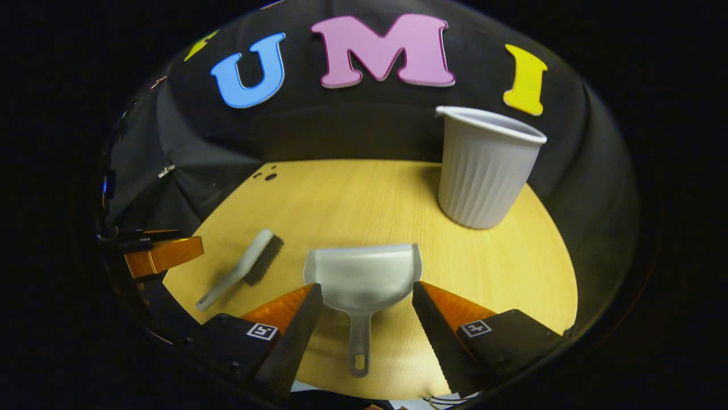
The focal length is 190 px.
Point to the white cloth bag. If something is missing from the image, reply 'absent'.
absent
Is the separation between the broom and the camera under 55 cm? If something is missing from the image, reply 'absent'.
Yes
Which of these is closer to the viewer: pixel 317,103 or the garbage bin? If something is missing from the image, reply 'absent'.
The nearer one is the garbage bin.
